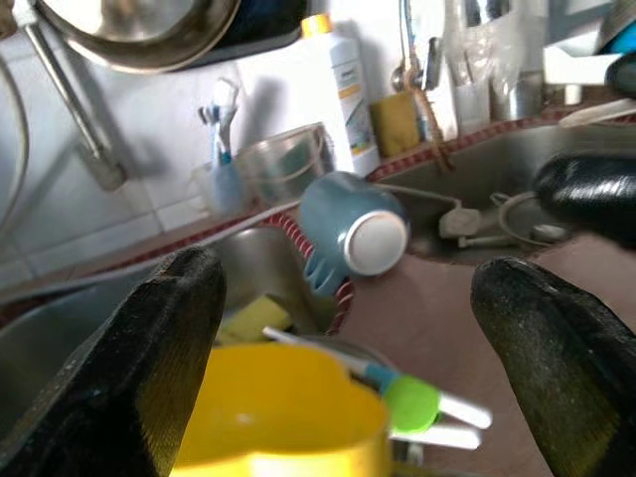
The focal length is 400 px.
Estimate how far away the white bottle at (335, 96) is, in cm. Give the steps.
Actual size ≈ 8.5 cm
Endpoints: (303, 102), (363, 91)
Size in pixels = √((363 − 303)² + (102 − 91)²) = 61 px
Distance from the camera = focal length × actual size / size in pixels = 400 × 8.5 / 61 = 55.7 cm
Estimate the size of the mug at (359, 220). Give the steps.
Actual size ≈ 8.4 cm
Endpoints: (311, 242), (399, 204)
Size in pixels = √((399 − 311)² + (242 − 204)²) = 96 px
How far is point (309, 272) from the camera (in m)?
0.385
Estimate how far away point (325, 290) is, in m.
0.355
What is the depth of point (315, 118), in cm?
57.2
